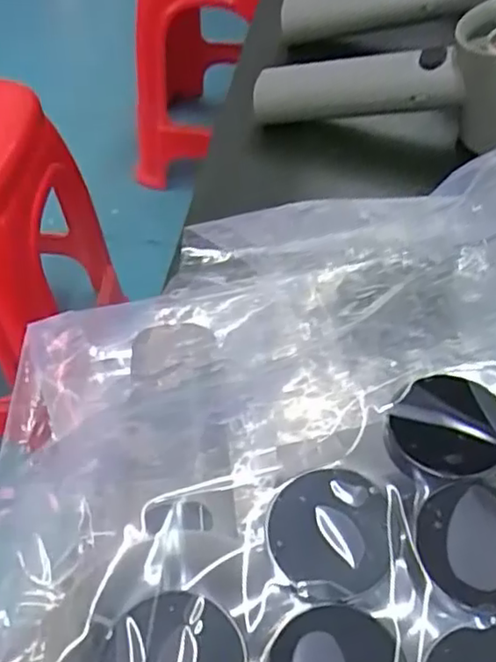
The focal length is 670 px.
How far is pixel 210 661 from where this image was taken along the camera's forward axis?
131mm

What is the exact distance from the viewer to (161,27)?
1.311 m

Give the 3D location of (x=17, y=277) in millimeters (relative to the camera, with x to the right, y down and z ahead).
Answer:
(-294, -66, 852)

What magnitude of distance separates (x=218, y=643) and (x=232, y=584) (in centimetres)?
2.4

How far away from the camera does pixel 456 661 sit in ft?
0.428

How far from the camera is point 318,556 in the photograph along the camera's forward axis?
0.145 m

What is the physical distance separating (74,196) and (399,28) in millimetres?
731

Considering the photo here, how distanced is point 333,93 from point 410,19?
0.086 m

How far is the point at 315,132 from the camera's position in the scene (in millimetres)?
382

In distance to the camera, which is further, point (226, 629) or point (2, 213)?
point (2, 213)

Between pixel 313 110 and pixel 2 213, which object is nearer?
pixel 313 110

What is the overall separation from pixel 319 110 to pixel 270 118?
0.027m

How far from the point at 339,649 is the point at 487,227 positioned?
182mm

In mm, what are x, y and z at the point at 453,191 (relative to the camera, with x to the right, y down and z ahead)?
(78, -52, 260)

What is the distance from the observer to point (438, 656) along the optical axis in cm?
13.1

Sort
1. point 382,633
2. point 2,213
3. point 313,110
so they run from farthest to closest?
point 2,213
point 313,110
point 382,633

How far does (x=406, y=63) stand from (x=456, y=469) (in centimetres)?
25.8

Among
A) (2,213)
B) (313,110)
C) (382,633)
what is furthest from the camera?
(2,213)

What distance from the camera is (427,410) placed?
16.9cm

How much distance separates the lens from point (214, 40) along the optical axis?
4.791 ft

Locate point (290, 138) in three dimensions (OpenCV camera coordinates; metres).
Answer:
(0.024, -0.108, 0.388)

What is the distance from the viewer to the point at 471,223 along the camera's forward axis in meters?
0.263

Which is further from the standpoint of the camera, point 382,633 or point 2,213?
point 2,213
